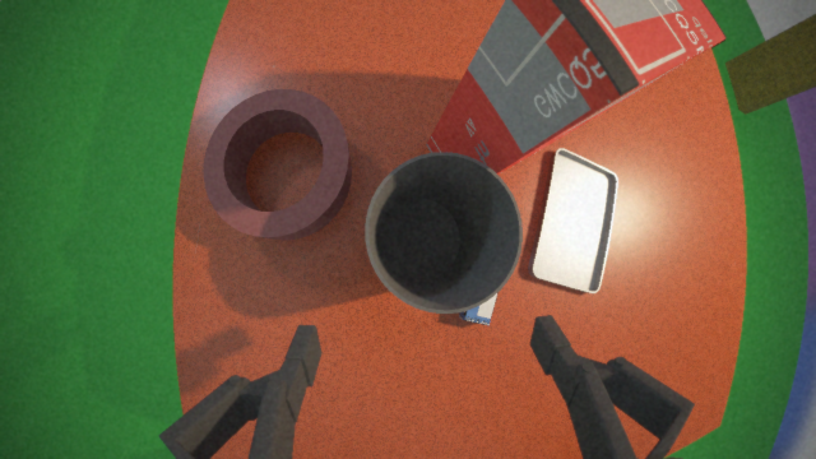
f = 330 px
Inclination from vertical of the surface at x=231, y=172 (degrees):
0°
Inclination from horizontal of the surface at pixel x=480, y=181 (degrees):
87°
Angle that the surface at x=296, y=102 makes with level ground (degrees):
0°
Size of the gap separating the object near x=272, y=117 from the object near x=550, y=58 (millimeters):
66mm
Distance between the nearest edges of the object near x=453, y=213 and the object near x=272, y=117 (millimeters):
29mm
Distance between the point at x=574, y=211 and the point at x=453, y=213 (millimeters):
125mm
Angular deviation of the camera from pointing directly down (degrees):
8°
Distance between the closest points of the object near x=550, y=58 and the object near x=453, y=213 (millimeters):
7mm
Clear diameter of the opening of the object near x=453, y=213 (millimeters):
82mm
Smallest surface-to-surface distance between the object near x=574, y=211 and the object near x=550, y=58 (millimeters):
8mm
